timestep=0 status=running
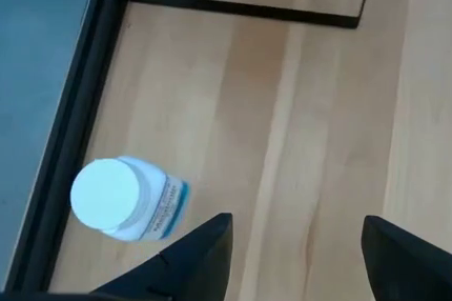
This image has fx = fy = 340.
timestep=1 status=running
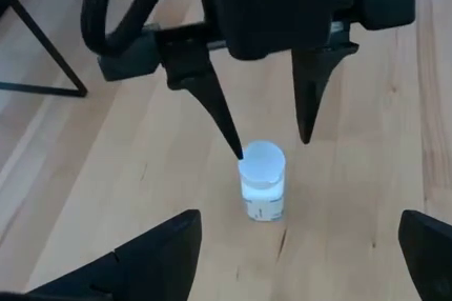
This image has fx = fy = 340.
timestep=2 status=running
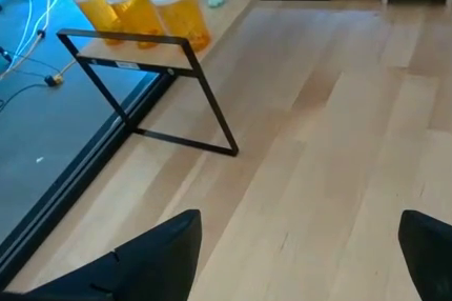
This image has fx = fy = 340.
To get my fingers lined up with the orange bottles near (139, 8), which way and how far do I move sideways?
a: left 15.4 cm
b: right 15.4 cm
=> a
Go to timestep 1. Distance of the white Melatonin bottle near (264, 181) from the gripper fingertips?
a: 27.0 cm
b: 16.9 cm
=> b
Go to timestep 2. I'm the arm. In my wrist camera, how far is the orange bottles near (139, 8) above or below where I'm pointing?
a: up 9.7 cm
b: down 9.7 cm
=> a
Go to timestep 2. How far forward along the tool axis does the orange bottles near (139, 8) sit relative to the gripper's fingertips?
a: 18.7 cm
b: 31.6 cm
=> b
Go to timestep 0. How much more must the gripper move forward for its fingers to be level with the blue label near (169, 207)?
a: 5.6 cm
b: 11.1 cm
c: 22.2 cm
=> b
